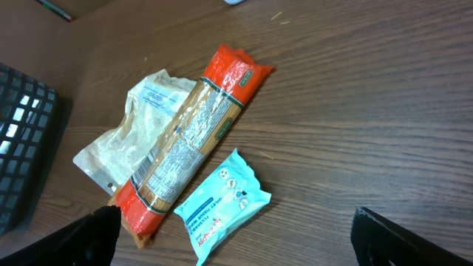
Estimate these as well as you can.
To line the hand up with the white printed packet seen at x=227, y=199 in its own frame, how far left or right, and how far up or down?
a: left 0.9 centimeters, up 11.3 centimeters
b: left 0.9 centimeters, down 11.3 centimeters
b: left 0.9 centimeters, down 11.3 centimeters
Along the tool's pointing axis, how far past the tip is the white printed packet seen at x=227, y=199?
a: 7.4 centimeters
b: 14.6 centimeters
b: 14.6 centimeters
